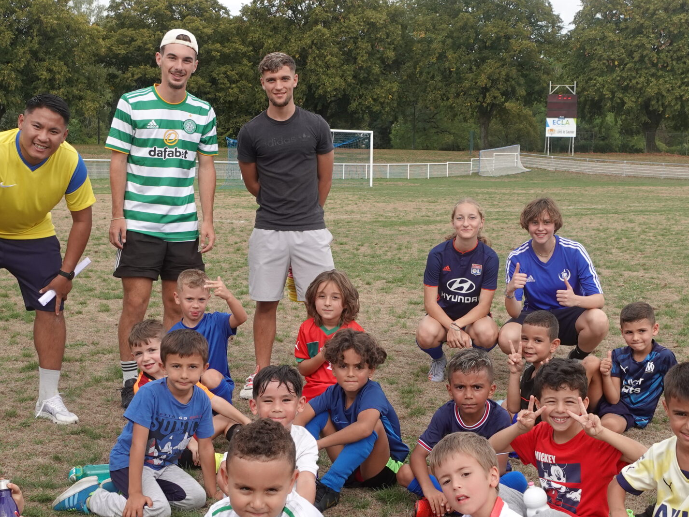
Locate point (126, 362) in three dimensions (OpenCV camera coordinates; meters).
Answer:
(-1.72, 0.82, 6.91)

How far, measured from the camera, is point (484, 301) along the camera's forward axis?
7.26 metres

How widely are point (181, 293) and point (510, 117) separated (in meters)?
62.4

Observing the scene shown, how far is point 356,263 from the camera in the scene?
14.4 m

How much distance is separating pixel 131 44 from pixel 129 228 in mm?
52076

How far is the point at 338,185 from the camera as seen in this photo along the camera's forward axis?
125ft

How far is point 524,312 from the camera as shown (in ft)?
24.3

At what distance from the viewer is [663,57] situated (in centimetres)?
5893

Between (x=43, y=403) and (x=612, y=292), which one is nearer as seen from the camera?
(x=43, y=403)

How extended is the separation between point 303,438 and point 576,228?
16.7 meters

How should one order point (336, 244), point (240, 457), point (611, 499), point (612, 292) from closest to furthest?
point (240, 457) → point (611, 499) → point (612, 292) → point (336, 244)

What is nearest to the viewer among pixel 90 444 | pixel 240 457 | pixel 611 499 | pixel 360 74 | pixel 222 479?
pixel 240 457

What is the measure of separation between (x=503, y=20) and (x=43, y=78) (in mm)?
31935

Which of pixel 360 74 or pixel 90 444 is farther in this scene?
pixel 360 74

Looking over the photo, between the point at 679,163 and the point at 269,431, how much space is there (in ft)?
190

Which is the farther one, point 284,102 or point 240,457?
point 284,102

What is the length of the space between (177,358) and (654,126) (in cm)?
6294

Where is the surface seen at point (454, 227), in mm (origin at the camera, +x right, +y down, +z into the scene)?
(942, -263, 7614)

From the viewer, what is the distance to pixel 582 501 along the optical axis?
4576 millimetres

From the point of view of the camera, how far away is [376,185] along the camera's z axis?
39.0 meters

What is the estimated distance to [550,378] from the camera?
14.9 feet

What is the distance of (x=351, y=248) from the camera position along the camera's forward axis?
53.6ft

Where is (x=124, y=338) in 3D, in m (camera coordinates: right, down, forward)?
(-1.74, 0.64, 6.97)
